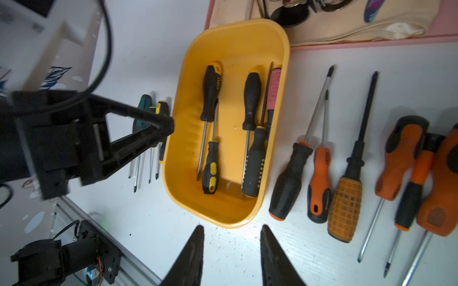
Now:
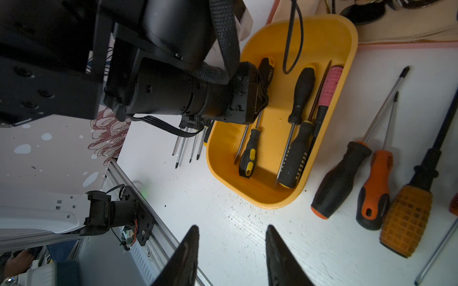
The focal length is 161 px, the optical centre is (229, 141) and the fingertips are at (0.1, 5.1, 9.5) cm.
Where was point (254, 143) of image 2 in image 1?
[213, 156]
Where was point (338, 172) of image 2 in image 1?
[287, 175]
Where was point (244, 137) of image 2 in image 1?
[202, 151]
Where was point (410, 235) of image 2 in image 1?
[348, 223]
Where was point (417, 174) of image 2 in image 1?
[349, 166]
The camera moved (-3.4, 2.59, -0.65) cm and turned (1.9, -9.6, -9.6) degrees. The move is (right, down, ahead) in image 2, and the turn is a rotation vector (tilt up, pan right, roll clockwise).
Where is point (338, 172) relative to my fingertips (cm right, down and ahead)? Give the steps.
Match in image 1: (287, 175)
Lens distortion: small
Corrected for the turn = (287, 175) rotated by (-1.9, 9.6, 9.6) degrees = (313, 196)
Disparity in x = 313 - 338 = -25 px
Pixels from centre = 313 - 229 = 84 px
Depth = (focal length * move right - pixels from centre * move ahead) / disparity = (161 * (-3.4) - 84 * (-0.65)) / (-25) = (-547.4 - (-54.6)) / (-25) = -492.8 / (-25) = 19.7 cm
Right of the camera: about 13.5 cm
Down from the camera: about 3.6 cm
Offset = (right, down, depth) - fingertips = (13.5, 3.6, 19.7) - (0.1, 5.1, 9.5) = (13.4, -1.5, 10.2) cm
Between the fingers? no
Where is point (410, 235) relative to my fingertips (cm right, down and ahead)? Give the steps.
Match in image 1: (348, 223)
Lens distortion: small
Corrected for the turn = (348, 223) rotated by (-1.9, 9.6, 9.6) degrees = (380, 268)
Disparity in y = 268 - 235 = 33 px
Pixels from centre = 268 - 141 = 127 px
Depth = (focal length * move down - pixels from centre * move ahead) / disparity = (161 * 2.59 - 127 * (-0.65)) / 33 = (416.99 - (-82.55)) / 33 = 499.54 / 33 = 15.1 cm
Right of the camera: about 17.1 cm
Down from the camera: about 8.3 cm
Offset = (right, down, depth) - fingertips = (17.1, 8.3, 15.1) - (0.1, 5.1, 9.5) = (17.0, 3.2, 5.6) cm
Between the fingers? no
